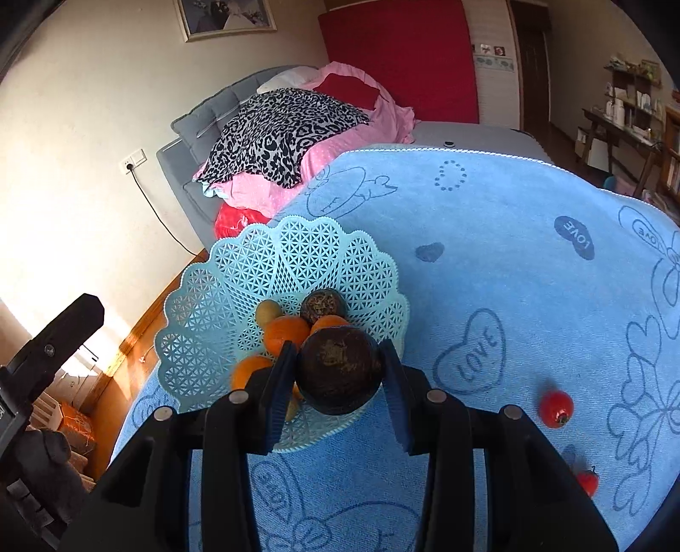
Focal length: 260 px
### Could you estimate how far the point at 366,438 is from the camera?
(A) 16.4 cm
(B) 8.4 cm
A

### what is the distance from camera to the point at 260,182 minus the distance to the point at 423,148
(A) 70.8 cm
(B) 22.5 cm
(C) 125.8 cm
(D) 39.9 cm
A

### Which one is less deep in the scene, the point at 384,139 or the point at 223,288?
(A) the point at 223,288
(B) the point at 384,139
A

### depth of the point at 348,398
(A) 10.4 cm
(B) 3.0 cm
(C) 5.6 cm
A

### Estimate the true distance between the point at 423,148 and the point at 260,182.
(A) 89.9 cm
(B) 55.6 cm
A

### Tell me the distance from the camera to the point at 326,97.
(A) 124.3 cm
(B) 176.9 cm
A

